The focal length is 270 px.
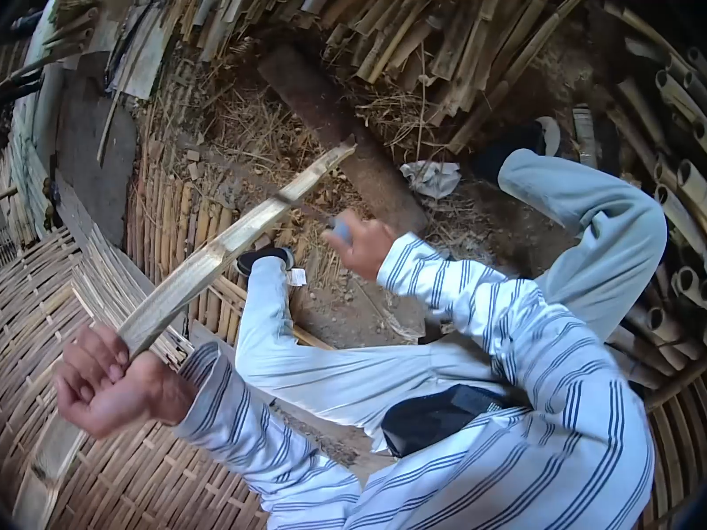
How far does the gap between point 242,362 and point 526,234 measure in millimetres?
789

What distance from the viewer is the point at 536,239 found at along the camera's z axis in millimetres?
641

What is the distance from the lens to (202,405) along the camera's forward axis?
19.4cm

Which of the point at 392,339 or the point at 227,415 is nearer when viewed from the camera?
the point at 227,415

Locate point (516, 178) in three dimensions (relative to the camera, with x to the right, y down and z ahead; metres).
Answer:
(0.307, -0.161, 0.428)

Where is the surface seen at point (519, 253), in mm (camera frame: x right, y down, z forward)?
(476, -33, 678)

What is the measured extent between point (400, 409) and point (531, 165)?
48.7 cm

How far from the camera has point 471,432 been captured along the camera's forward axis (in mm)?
225

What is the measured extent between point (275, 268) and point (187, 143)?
613mm

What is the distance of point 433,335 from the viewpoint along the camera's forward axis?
56.8 centimetres

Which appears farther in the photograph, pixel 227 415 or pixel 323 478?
pixel 323 478

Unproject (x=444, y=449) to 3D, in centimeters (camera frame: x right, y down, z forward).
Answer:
(9.8, 19.6, 23.0)

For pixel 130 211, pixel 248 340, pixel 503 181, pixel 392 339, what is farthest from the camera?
pixel 130 211

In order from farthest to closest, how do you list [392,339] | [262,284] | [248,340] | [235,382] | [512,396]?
1. [392,339]
2. [262,284]
3. [248,340]
4. [512,396]
5. [235,382]

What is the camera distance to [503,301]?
315mm

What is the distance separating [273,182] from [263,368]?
1.818 ft

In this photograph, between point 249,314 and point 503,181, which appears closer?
point 503,181

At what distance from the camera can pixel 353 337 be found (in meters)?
0.996

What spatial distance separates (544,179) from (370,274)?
0.345 meters

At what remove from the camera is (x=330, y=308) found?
97.5 centimetres

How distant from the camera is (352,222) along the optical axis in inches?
15.23

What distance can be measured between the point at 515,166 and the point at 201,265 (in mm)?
541

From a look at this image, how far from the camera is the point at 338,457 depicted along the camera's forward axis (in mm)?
1406
